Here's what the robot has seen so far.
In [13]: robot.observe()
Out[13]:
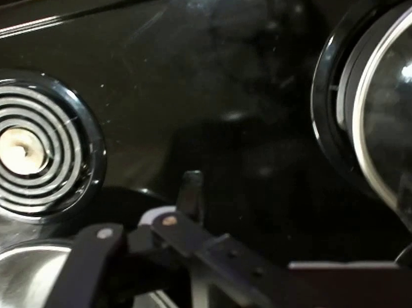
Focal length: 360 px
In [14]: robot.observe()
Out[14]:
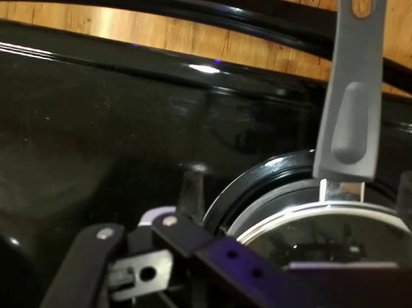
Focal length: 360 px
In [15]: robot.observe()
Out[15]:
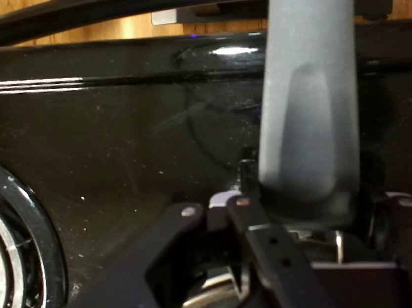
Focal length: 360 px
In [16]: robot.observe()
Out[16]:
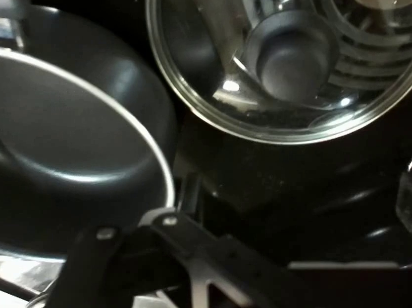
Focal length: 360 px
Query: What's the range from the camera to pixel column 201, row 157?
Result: Approximately 341 mm.
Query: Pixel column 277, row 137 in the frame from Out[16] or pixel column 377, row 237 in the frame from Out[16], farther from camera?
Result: My answer is pixel column 377, row 237 in the frame from Out[16].
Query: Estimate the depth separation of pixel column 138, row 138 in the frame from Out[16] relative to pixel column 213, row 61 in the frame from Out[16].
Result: Pixel column 138, row 138 in the frame from Out[16] is 57 mm farther back.
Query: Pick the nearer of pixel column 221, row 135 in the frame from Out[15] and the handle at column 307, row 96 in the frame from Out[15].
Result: The nearer one is the handle at column 307, row 96 in the frame from Out[15].
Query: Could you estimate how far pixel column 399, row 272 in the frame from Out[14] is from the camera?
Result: About 92 mm from the camera.
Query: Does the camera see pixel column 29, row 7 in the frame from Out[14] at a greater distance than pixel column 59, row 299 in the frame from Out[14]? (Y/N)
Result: Y.
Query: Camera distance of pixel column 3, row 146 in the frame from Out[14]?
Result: Depth: 370 mm.
